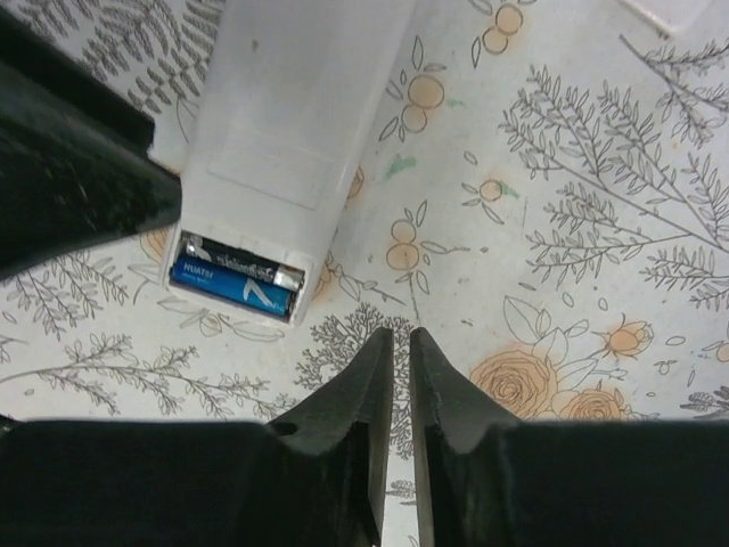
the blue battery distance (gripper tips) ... 7.5 cm.
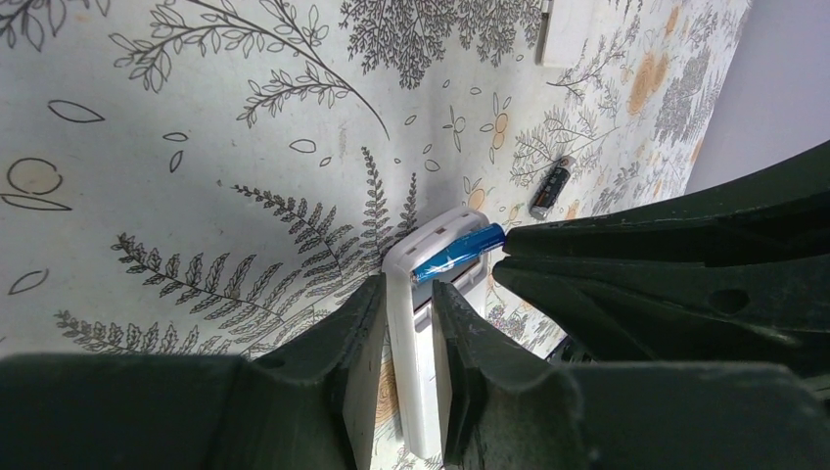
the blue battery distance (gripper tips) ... 4.2 cm.
